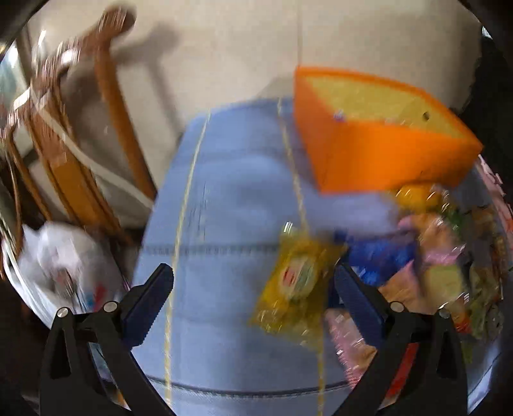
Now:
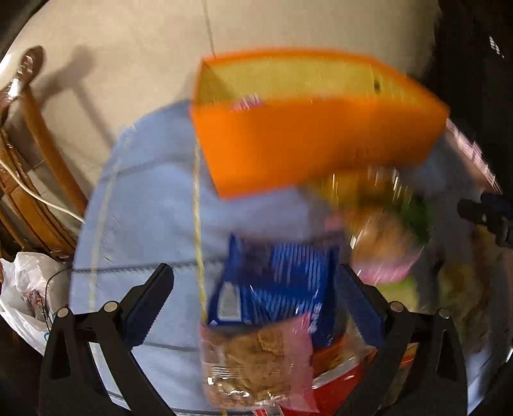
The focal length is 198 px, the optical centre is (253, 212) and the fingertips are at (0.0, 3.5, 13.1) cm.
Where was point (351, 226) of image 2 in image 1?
[418, 226]
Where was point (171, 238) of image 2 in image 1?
[272, 224]
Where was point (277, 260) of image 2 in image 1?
[379, 250]
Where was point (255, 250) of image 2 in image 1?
[363, 242]
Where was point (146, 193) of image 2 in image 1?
[238, 179]
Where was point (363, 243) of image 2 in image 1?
[427, 239]
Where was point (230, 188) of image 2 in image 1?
[334, 186]
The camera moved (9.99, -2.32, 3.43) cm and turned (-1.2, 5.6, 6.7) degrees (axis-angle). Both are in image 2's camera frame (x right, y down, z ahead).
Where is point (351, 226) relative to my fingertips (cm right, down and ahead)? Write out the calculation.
In image 1: (418, 226)
Lens distortion: too large to triangulate
Depth ≈ 16.4 cm
Right of the camera ≈ 8.9 cm
Down from the camera ≈ 1.3 cm
Offset = (right, down, depth) - fingertips = (8.9, 1.3, 16.4) - (0.0, 3.5, 13.1) = (8.9, -2.2, 3.3) cm
Would closing now pinch that exact spot? no
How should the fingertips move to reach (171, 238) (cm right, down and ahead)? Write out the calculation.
In image 1: (272, 224)
Lens distortion: too large to triangulate
Depth ≈ 21.5 cm
Right of the camera ≈ -9.6 cm
Down from the camera ≈ 3.1 cm
Offset = (right, down, depth) - fingertips = (-9.6, 3.1, 21.5) - (0.0, 3.5, 13.1) = (-9.6, -0.4, 8.4) cm
Would closing now pinch that exact spot? no
